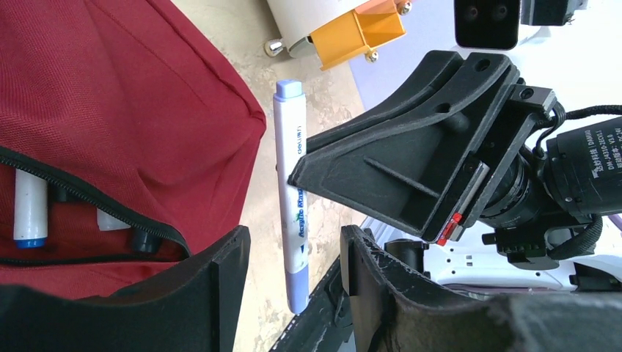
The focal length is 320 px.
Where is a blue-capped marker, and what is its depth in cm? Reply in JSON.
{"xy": [290, 100], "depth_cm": 12.2}
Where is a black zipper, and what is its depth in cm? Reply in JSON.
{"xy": [59, 179], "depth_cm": 16.1}
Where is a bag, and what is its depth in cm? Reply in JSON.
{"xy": [158, 104], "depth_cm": 25.8}
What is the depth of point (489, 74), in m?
0.151
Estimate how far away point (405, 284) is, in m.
0.080
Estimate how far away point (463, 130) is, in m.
0.161
